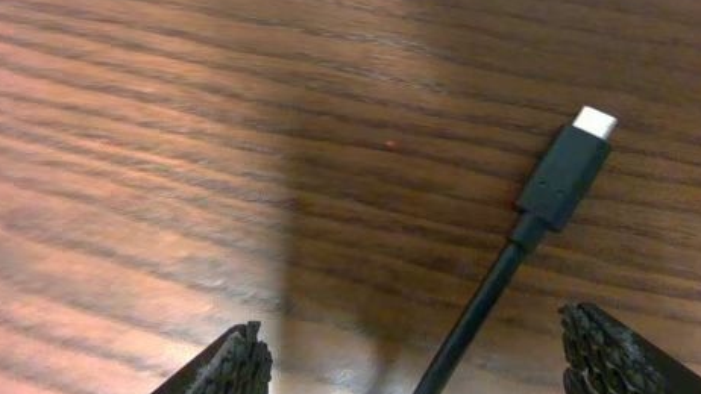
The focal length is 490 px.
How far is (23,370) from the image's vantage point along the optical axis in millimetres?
122

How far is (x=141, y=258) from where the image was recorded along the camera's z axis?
119 mm

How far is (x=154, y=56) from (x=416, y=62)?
61mm

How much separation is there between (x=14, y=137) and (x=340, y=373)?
0.09 metres

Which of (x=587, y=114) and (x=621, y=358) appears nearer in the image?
(x=621, y=358)

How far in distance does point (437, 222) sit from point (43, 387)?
0.324ft

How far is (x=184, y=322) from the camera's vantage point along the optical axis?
0.389 ft

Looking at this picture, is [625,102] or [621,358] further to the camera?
[625,102]

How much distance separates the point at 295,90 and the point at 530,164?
0.06 m

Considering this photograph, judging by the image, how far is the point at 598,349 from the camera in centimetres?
7.5

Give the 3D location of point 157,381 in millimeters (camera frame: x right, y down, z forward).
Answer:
(-44, 43, 120)

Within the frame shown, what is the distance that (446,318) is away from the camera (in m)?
0.11

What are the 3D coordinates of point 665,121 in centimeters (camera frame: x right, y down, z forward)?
(7.2, -1.7, 10.6)

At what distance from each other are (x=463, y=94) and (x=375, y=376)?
0.222 ft

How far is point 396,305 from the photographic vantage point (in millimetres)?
113

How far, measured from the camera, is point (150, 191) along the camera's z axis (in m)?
0.12

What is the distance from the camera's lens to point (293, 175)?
0.12 metres

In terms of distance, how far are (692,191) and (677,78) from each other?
0.087 ft

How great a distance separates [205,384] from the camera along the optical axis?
74mm

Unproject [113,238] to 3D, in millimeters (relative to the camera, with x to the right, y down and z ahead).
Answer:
(-55, 10, 120)
